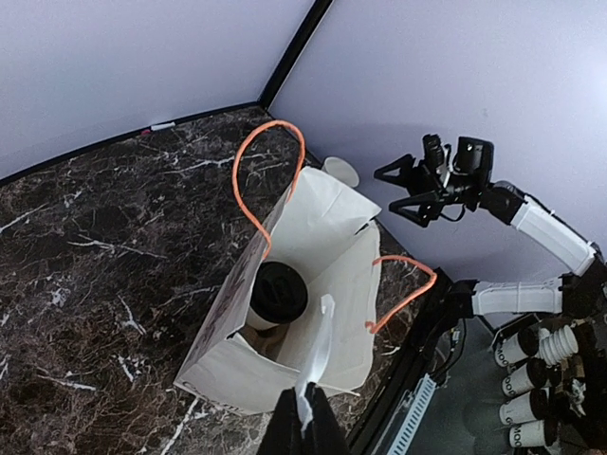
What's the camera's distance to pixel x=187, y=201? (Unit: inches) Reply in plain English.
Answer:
Pixel x=187, y=201 has a depth from the camera of 23.3 in.
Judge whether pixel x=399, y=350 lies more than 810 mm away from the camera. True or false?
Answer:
false
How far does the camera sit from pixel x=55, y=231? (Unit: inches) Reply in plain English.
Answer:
Pixel x=55, y=231 has a depth from the camera of 16.7 in.
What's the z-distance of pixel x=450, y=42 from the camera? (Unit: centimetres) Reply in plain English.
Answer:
Pixel x=450, y=42 sits 61.5 cm from the camera.
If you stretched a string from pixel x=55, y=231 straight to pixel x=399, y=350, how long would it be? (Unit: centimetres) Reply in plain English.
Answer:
The segment joining pixel x=55, y=231 and pixel x=399, y=350 has a length of 68.2 cm.
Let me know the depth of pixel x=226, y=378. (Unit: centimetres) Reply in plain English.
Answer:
Pixel x=226, y=378 is at a depth of 29.7 cm.
